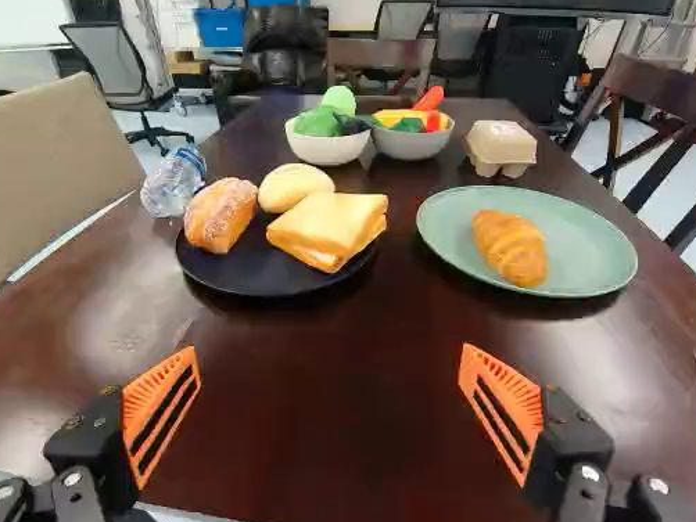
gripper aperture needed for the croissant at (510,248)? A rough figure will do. 7 centimeters
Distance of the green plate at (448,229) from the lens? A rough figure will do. 44 centimeters
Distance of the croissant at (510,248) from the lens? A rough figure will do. 36 centimeters
